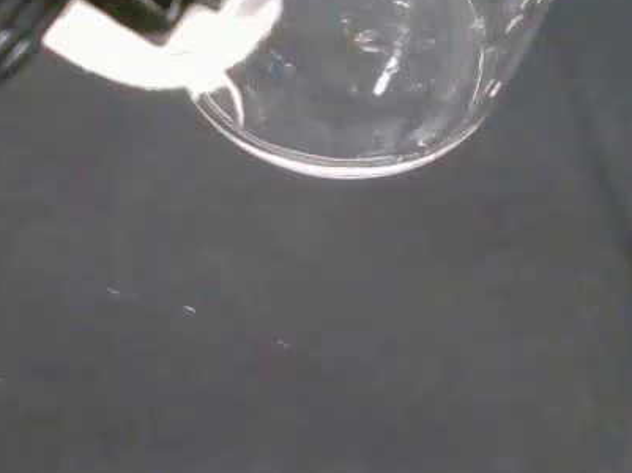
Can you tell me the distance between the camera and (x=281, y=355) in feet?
0.865

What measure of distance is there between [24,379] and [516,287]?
0.141m

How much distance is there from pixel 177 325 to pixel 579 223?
0.418ft

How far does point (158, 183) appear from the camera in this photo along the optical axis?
298 millimetres

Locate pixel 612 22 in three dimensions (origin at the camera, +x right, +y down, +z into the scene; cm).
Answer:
(10.8, -7.8, 36.0)

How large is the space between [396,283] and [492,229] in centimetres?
3.7

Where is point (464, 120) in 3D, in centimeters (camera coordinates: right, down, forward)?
(4.9, -3.9, 32.5)

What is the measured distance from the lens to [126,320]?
26.7 cm

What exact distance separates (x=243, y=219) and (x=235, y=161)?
2.4 cm

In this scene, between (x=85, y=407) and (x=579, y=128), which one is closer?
(x=85, y=407)

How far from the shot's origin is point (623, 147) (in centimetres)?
32.2

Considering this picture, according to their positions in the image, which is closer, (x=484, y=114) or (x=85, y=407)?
(x=85, y=407)

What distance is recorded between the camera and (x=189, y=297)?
27.3 cm

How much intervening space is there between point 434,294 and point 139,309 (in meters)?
0.085

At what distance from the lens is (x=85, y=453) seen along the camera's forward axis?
0.242 metres

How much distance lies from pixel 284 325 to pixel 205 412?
35mm

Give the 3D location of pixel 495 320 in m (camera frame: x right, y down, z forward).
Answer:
(0.051, 0.024, 0.276)

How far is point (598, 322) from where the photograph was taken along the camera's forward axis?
27.9 cm

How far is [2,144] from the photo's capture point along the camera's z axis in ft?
0.994

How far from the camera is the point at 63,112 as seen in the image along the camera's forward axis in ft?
1.028

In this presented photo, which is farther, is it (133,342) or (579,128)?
(579,128)
